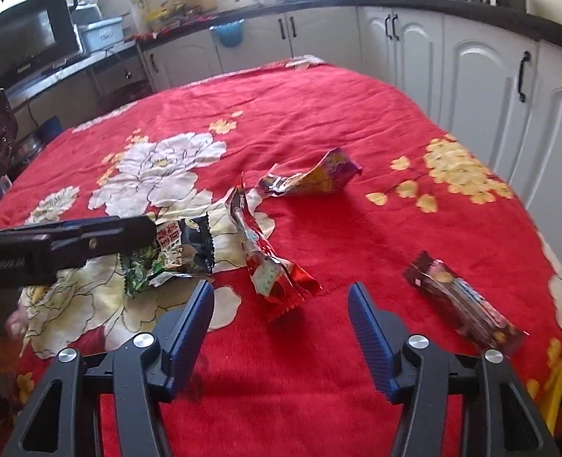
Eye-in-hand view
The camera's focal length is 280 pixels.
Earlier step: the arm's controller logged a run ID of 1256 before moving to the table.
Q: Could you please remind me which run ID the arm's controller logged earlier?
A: Run ID 1256.
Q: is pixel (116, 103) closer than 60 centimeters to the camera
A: no
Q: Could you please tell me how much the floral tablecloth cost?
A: The photo can't show its price.
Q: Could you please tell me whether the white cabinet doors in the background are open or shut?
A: They are shut.
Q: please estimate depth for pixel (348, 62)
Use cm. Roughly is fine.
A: about 138 centimeters
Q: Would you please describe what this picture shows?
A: Several crumpled, shiny wrappers lie on a red floral tablecloth in front of black gripper jaws, with white cabinets and a dark countertop in the background.
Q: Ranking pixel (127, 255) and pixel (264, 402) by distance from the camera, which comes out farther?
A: pixel (127, 255)
